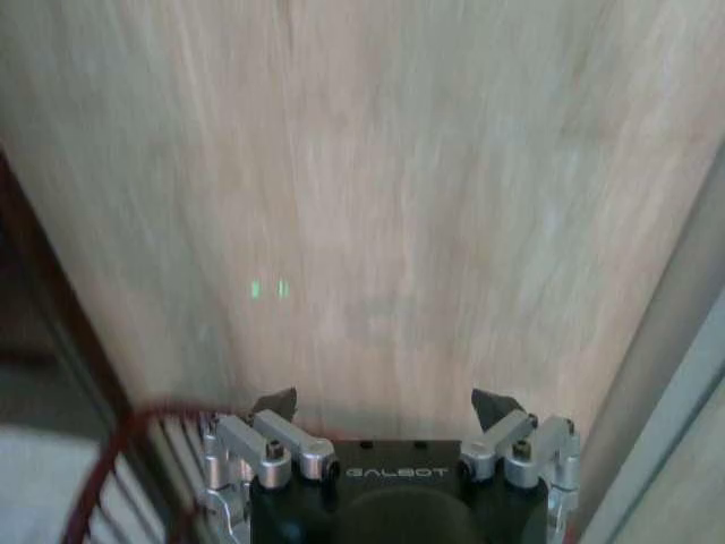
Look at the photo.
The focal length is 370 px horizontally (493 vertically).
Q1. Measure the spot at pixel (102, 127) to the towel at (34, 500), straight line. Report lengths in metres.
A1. I get 0.840 m.

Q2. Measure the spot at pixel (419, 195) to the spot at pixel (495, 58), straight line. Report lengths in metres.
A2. I get 0.085 m.

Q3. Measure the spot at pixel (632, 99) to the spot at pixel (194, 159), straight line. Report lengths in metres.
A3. I get 0.313 m.

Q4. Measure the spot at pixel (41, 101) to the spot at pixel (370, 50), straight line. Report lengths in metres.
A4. I get 0.281 m.

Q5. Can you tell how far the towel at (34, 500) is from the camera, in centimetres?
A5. 80.5 cm from the camera.

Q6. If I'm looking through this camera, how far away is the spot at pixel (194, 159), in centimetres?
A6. 30.5 cm, roughly.

